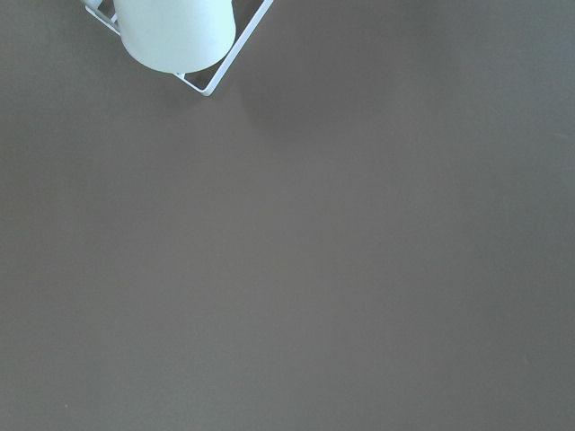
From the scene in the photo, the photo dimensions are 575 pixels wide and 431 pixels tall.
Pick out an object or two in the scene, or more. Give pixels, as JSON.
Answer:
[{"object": "white wire rack", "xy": [208, 90]}]

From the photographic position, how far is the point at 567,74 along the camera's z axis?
0.361 meters

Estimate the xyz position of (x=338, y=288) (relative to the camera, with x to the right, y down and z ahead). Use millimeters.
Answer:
(46, 64, 380)

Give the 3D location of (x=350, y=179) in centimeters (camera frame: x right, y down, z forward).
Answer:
(5.7, -3.5, 37.8)

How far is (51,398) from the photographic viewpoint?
1.292ft

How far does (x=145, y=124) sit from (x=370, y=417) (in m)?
0.338

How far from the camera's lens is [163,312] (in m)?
0.388

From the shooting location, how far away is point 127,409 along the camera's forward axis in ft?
1.280

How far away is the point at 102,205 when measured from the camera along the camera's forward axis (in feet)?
1.282

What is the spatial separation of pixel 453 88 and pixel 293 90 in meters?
0.142

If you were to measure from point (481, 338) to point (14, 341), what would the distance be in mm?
435

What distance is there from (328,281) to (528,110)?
232 mm

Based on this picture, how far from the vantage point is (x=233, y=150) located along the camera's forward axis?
15.11 inches

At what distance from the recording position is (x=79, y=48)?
15.24 inches

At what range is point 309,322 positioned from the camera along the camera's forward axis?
38.2 centimetres
